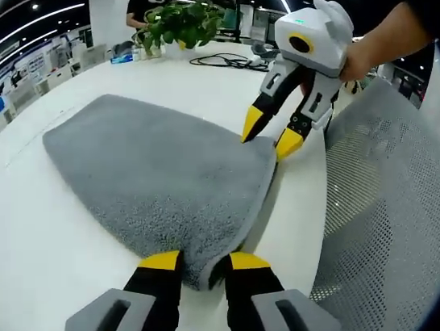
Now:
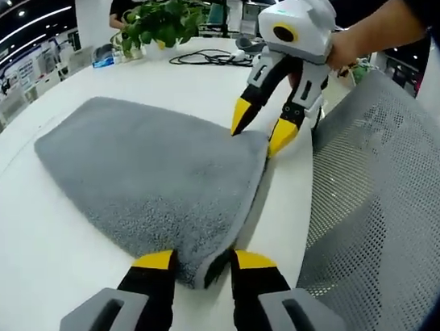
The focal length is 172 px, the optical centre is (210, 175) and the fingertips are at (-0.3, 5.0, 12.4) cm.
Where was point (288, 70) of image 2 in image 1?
[300, 80]
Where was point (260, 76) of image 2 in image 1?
[273, 84]
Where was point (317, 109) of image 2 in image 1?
[324, 121]
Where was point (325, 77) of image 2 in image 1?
[336, 90]
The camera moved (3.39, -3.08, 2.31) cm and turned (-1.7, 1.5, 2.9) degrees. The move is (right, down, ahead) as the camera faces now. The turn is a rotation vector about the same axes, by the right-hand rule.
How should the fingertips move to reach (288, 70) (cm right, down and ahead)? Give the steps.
Same point in image 1: (300, 80)
Lens distortion: too large to triangulate
Estimated depth ≈ 17.8 cm
Right of the camera ≈ 10.2 cm
Down from the camera ≈ -13.7 cm
Offset = (right, down, depth) - fingertips = (10.2, -13.7, 17.8) - (-0.3, 5.0, 12.4) = (10.5, -18.7, 5.4) cm
Would the fingertips close on that exact spot? no
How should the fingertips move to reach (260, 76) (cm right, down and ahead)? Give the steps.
Same point in image 1: (273, 84)
Lens distortion: too large to triangulate
Estimated depth ≈ 18.2 cm
Right of the camera ≈ 6.3 cm
Down from the camera ≈ -12.3 cm
Offset = (right, down, depth) - fingertips = (6.3, -12.3, 18.2) - (-0.3, 5.0, 12.4) = (6.6, -17.3, 5.8) cm
Would the fingertips close on that exact spot? no
